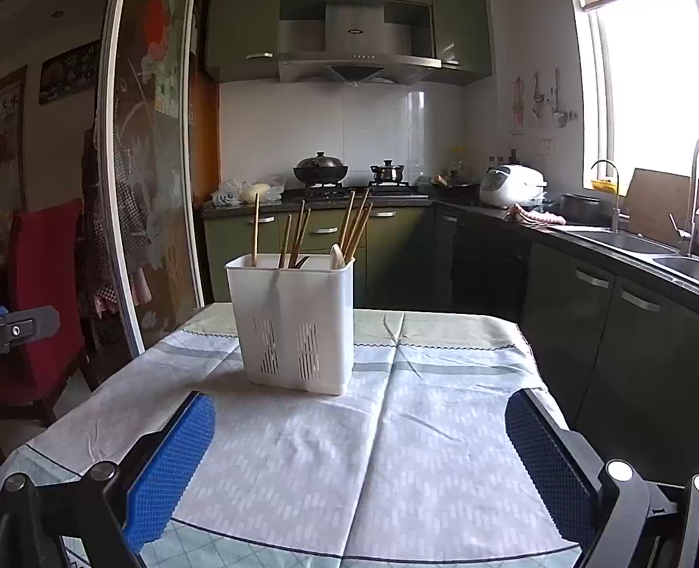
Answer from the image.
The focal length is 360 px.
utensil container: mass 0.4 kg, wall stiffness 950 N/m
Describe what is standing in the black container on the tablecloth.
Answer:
The container is white, and it holds chopsticks.
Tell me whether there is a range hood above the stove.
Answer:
Yes, a range hood is mounted above the stove.
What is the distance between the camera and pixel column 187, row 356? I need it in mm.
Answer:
514 millimeters
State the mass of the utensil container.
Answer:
0.4 kg
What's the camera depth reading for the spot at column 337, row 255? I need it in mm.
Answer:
372 millimeters
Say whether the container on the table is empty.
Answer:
No, it has chopsticks in it.
